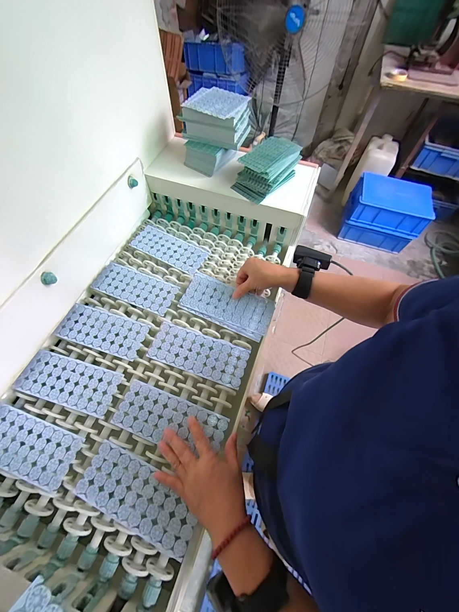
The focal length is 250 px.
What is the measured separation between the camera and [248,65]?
75.93 inches

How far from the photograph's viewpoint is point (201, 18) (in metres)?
1.89

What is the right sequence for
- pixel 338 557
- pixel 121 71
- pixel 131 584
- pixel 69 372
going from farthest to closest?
pixel 121 71, pixel 69 372, pixel 131 584, pixel 338 557

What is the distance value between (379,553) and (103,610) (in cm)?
37.9

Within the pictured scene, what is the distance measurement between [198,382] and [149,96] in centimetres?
66.9

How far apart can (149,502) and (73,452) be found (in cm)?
15.0

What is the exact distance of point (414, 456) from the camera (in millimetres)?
165

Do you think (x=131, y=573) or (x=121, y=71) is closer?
(x=131, y=573)

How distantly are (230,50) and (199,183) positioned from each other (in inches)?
84.23

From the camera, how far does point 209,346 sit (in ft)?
1.64

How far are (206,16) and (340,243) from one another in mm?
2005

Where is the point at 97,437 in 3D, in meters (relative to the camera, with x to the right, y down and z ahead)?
(-0.229, 0.229, 0.427)

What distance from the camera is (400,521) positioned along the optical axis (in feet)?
0.51

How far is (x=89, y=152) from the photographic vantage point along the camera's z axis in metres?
0.62

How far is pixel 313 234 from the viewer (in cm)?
199.0

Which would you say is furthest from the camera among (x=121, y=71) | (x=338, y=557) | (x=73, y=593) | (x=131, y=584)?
(x=121, y=71)

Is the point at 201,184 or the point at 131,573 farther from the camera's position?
the point at 201,184

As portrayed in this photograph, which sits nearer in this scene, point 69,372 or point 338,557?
point 338,557

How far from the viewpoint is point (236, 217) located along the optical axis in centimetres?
63.5

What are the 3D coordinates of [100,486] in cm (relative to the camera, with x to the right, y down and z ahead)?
(-20.5, 28.6, 38.9)

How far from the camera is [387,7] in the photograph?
1399mm

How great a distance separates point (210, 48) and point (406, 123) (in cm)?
162.6

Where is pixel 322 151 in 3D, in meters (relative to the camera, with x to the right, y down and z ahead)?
(0.813, -1.353, 2.155)
